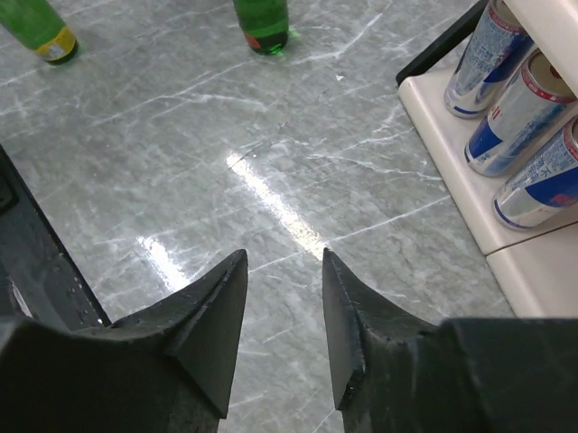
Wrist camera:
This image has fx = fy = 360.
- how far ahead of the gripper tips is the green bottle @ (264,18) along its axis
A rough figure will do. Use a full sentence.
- The forward offset of the green bottle @ (264,18) from the gripper's fingertips along the gripper's pointing direction is 40 cm.
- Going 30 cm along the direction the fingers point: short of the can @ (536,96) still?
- no
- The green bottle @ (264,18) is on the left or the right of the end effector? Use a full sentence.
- In the photo, the green bottle @ (264,18) is found to the left of the gripper.
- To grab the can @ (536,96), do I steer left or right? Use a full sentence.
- To grasp the can @ (536,96), the jaws have to slide right.
